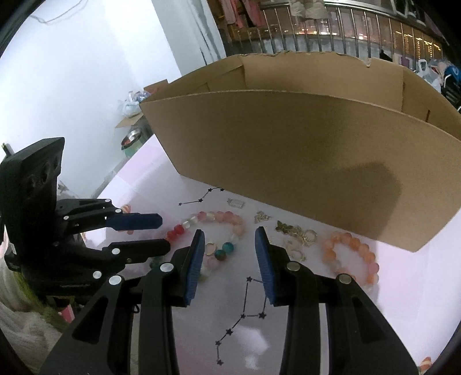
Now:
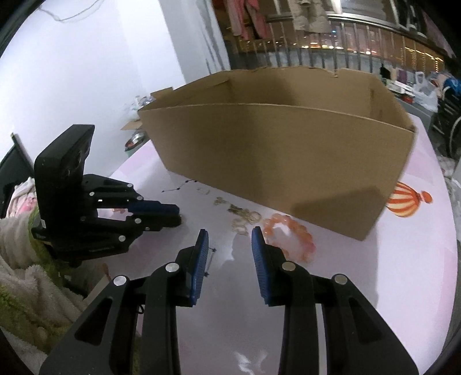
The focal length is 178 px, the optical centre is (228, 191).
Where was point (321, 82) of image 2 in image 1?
[352, 70]
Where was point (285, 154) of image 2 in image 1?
[375, 170]
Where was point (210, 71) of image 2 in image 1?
[205, 60]
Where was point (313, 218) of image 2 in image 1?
[375, 234]
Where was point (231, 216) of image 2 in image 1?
[280, 237]
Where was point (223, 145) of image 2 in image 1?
[283, 150]
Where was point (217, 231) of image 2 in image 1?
hidden
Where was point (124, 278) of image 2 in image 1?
on the gripper
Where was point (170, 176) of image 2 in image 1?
[183, 182]
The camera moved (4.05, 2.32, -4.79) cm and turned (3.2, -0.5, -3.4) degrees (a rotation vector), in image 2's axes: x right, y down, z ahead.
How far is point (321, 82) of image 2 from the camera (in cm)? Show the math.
In image 1: (352, 70)
Lens distortion: too large to triangulate
Depth: about 22.1 cm
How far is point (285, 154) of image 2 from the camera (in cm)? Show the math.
In image 1: (375, 170)
Lens distortion: too large to triangulate
Depth: about 11.9 cm
